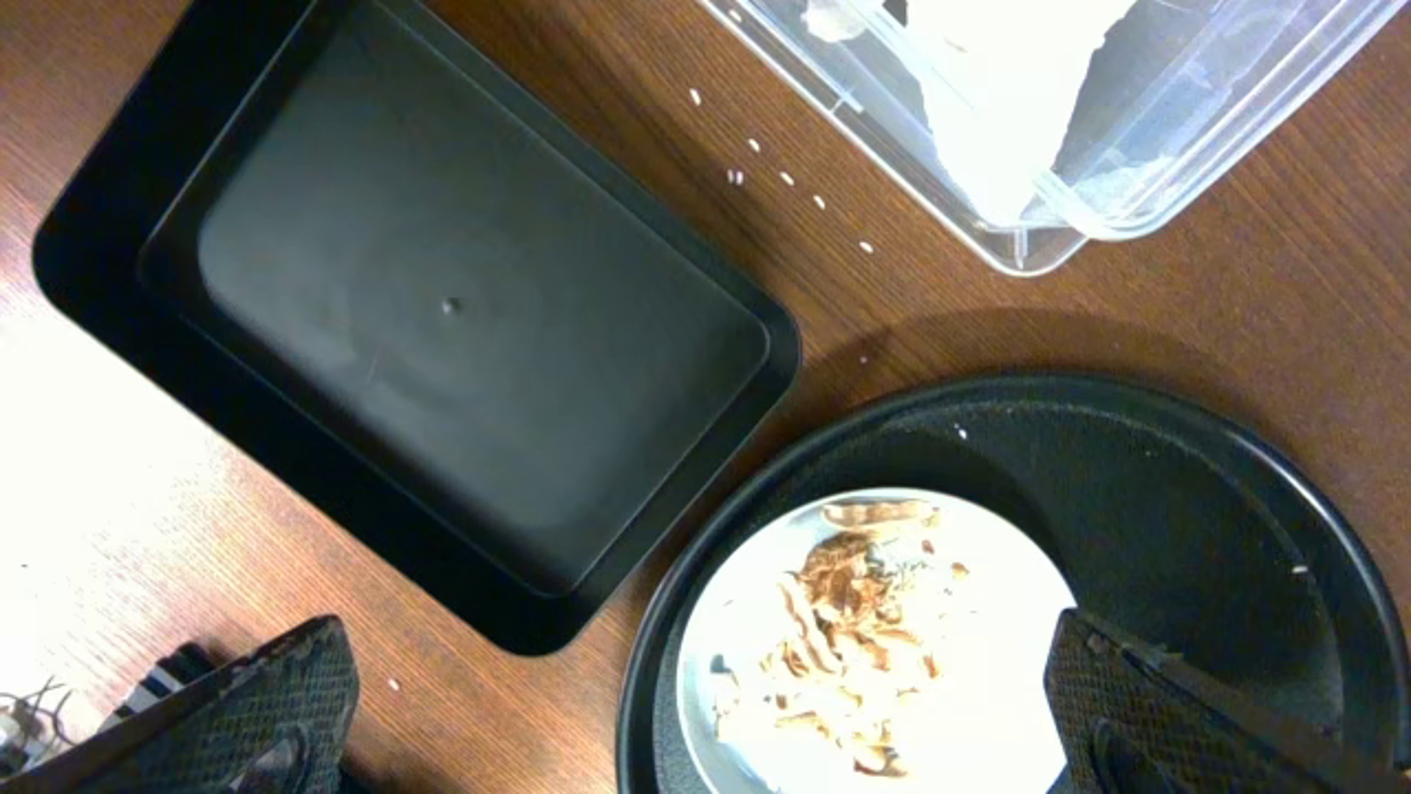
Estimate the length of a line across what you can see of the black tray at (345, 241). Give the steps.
Real size ≈ 28.0 cm
Opposite edges: (142, 81), (689, 502)
Size in the image = √((689 - 142)² + (502 - 81)²) = 690 px
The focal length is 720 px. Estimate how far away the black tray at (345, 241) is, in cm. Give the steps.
Distance = focal length × real size / size in the image = 720 × 28.0 / 690 = 29.2 cm
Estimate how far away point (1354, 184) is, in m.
0.31
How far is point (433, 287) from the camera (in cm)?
32.4
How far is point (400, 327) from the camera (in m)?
0.33
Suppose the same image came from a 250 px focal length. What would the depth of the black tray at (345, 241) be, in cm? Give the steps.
Distance = focal length × real size / size in the image = 250 × 28.0 / 690 = 10.1 cm
